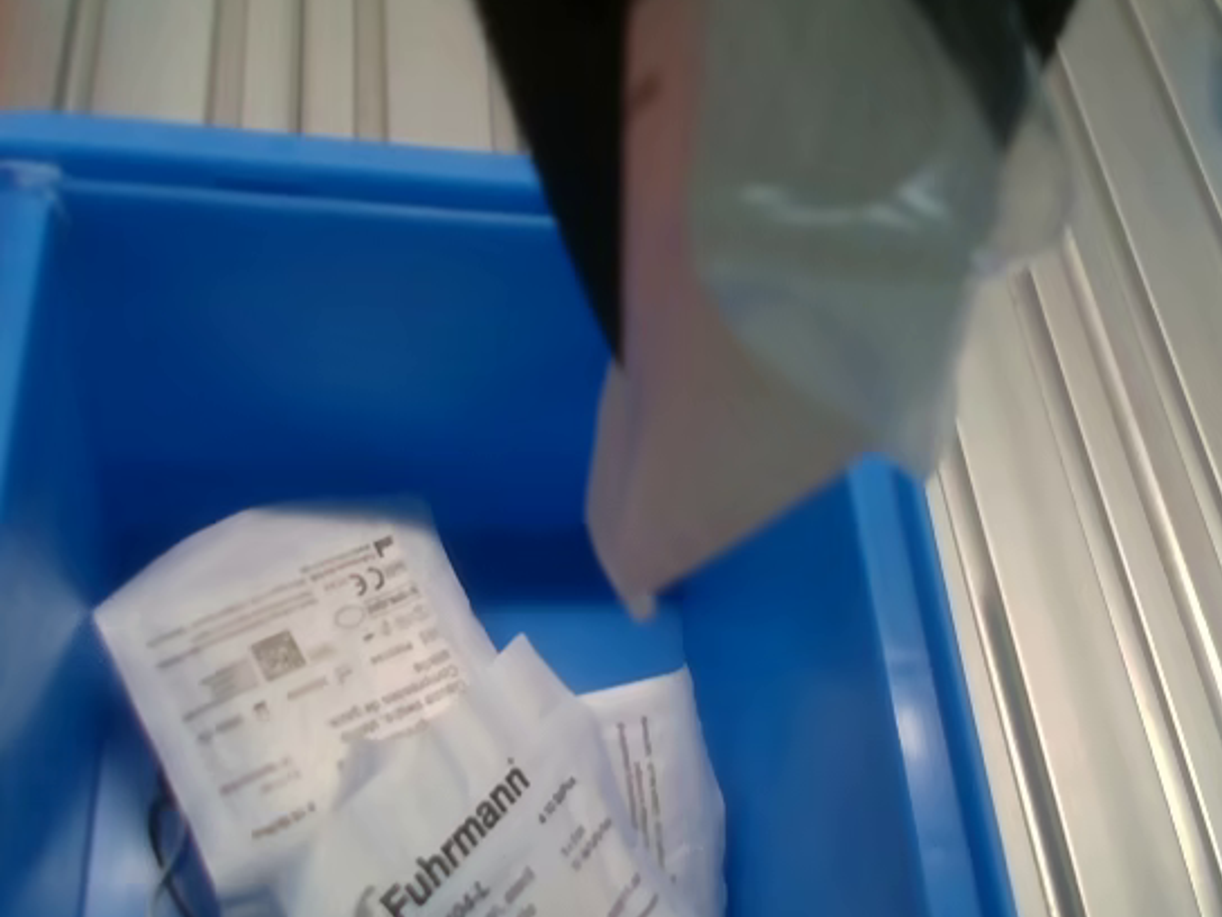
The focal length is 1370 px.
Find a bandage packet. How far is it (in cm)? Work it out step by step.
Position in the image: (306, 630)
Opposite edges: (161, 763), (484, 631)
Span in pixels = √((484 − 161)² + (763 − 631)²) = 349 px
Real span ≈ 6.7 cm
Distance from the camera = focal length × real span ÷ span in pixels = 1370 × 6.7 ÷ 349 = 26.3 cm
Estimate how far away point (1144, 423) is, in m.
0.42
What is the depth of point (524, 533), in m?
0.34
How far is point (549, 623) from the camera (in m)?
0.33
